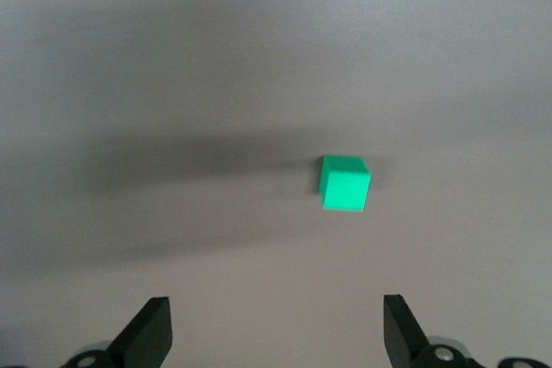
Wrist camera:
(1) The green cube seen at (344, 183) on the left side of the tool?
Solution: no
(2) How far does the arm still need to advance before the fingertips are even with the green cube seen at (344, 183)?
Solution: 142 mm
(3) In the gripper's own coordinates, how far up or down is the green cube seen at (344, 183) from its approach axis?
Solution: up by 32 mm
